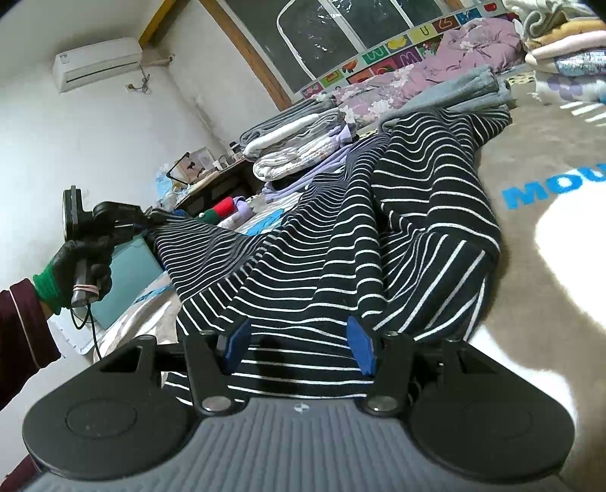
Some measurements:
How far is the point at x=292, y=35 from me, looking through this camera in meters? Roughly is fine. Approximately 1.5 m.
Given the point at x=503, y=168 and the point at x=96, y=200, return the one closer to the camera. The point at x=503, y=168, it seems.
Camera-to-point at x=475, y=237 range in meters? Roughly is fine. It's 0.1 m away.
